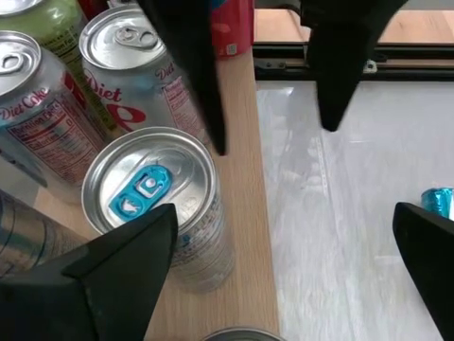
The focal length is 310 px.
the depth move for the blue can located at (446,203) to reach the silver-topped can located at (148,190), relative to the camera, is closer
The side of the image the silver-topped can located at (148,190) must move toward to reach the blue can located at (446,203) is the right.
